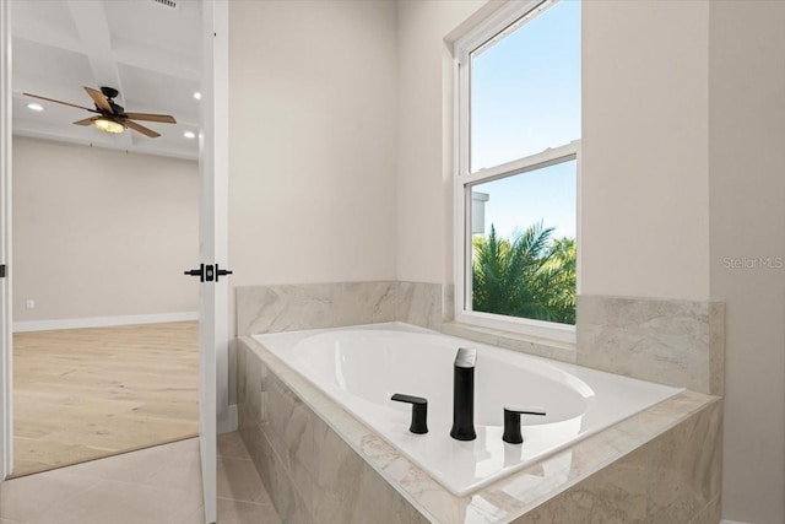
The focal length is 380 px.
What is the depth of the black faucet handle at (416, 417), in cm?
89.1
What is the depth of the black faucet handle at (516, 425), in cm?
84.5
